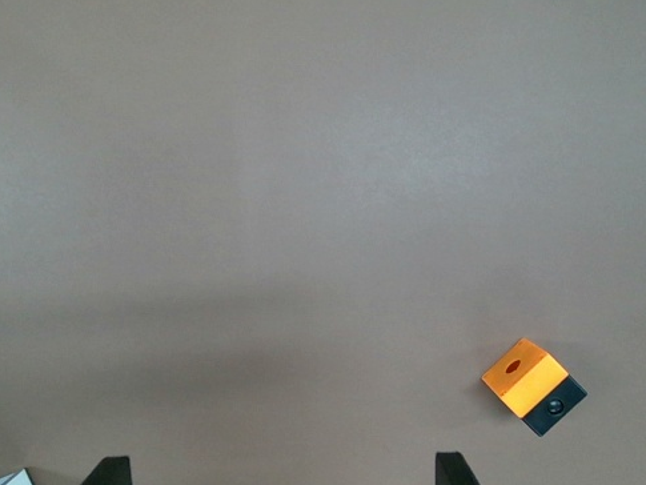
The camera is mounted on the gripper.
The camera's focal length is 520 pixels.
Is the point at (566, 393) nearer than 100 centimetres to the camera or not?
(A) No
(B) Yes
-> (B) Yes
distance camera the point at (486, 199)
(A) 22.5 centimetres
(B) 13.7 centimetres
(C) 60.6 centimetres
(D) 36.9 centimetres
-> (C) 60.6 centimetres
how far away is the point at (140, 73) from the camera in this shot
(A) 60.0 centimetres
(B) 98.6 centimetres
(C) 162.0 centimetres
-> (A) 60.0 centimetres
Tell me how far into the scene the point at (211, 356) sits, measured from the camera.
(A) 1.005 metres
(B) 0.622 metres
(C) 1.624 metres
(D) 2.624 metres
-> (B) 0.622 metres
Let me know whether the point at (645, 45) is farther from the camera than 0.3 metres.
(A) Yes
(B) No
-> (A) Yes
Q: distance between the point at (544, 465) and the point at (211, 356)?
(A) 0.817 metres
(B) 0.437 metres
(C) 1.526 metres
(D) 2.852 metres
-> (B) 0.437 metres
